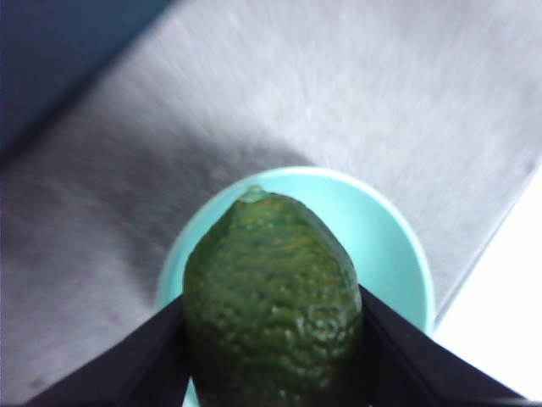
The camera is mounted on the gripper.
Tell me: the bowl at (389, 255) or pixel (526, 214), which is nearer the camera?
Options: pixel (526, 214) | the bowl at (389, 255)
the bowl at (389, 255)
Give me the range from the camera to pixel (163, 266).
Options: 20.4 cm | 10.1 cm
20.4 cm
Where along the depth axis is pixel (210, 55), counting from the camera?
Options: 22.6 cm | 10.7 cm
22.6 cm
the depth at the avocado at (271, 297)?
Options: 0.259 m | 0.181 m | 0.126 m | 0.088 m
0.088 m
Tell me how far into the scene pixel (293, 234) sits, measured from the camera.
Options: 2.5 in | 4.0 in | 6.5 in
4.0 in
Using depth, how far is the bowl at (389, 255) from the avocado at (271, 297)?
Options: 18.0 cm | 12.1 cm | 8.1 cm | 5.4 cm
12.1 cm
